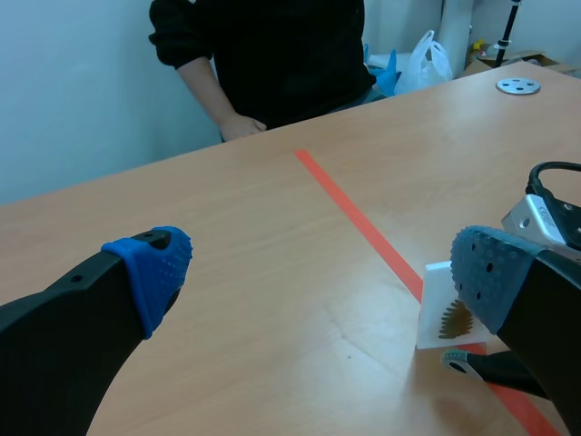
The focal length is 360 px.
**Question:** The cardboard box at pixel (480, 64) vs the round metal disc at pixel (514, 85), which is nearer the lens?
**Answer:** the round metal disc

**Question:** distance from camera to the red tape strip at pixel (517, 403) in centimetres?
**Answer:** about 27.5 centimetres

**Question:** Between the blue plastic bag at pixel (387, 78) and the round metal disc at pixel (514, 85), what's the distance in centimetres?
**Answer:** about 133.4 centimetres

